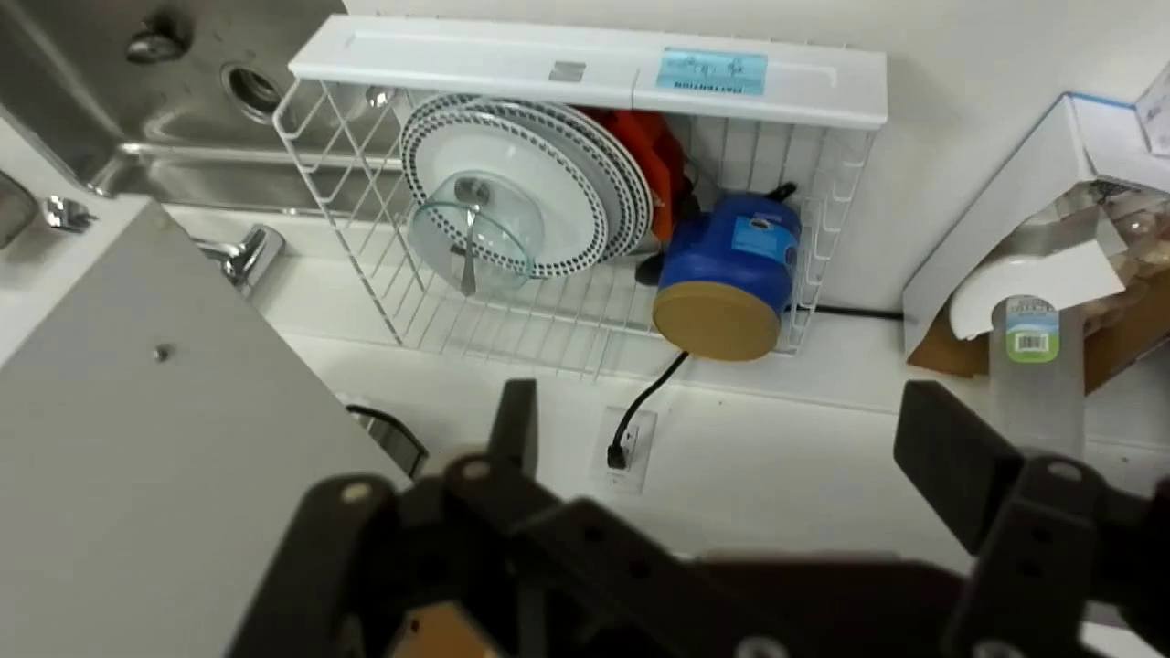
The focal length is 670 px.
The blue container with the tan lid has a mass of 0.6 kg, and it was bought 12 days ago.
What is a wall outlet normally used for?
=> It is used to plug in electrical devices so they get power.
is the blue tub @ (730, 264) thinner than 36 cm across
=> Yes
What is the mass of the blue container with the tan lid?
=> The blue container has a mass of 0.6 kg.
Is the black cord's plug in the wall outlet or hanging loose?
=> Plugged in
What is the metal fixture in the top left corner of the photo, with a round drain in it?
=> A stainless steel sink
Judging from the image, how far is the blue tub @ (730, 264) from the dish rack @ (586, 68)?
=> It's about 26.7 cm.
